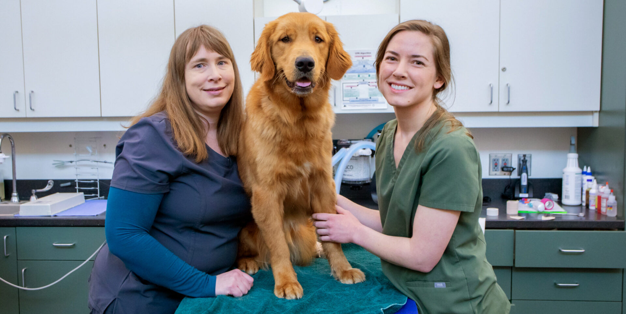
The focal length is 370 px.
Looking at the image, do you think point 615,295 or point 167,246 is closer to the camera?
point 167,246

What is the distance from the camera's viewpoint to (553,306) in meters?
2.27

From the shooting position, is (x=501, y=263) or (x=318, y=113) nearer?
(x=318, y=113)

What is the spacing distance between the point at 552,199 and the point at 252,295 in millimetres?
2475

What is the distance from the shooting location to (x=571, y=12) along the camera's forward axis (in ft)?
7.91

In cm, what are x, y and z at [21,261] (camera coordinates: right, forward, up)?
(-186, 238, -67)

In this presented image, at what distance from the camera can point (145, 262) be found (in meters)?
1.07

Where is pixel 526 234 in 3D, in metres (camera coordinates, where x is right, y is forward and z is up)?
(1.26, 2.20, -0.46)

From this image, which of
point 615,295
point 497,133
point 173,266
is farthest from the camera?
point 497,133

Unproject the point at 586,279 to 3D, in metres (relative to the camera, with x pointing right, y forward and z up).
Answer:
(1.64, 2.24, -0.74)

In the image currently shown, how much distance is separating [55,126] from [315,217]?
92.0 inches

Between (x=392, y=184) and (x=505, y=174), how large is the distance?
7.20 feet

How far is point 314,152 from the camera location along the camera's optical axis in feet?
4.33

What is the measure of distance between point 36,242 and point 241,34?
188 cm

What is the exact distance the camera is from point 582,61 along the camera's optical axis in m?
2.44

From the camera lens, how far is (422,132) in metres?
1.07

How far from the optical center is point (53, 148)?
3100 millimetres

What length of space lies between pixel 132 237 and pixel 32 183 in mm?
2683

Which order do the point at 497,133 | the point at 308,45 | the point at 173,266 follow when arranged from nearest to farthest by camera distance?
the point at 173,266
the point at 308,45
the point at 497,133

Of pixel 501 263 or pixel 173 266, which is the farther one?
pixel 501 263

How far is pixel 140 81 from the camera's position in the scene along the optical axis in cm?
259

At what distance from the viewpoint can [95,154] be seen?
3.08 meters

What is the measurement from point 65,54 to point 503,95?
298 cm
